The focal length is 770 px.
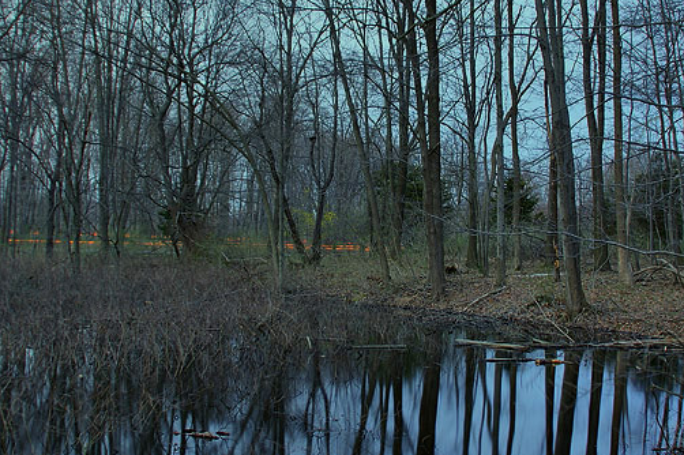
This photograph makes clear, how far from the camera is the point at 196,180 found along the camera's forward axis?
1102 inches

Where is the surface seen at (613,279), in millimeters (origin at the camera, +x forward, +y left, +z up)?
(17589, -6335, -1211)

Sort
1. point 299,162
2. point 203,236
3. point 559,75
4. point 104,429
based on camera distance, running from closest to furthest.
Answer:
point 104,429, point 559,75, point 203,236, point 299,162

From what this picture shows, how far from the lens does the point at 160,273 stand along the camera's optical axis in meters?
18.3

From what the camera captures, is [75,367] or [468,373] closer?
[75,367]

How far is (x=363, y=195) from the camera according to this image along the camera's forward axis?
118 ft

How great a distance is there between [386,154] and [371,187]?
2294 mm

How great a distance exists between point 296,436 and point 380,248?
38.0 ft

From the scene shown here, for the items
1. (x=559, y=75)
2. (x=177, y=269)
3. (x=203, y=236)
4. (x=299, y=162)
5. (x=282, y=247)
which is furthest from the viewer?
(x=299, y=162)

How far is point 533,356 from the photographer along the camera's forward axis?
12051 mm

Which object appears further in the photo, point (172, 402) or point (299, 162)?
point (299, 162)

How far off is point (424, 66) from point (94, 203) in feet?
90.4

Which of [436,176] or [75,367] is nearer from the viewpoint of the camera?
[75,367]

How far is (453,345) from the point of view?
13.1m

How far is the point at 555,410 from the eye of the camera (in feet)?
29.8

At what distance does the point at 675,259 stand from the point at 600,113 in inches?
164

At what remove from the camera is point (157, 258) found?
24633 mm

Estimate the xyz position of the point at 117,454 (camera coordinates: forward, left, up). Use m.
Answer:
(7.48, 2.11, -2.14)

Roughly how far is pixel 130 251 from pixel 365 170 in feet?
36.4

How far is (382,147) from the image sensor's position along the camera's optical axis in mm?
25488

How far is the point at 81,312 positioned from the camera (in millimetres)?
11947

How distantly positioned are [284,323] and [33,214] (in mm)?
34363

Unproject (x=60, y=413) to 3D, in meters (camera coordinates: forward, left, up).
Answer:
(8.33, 2.95, -1.95)
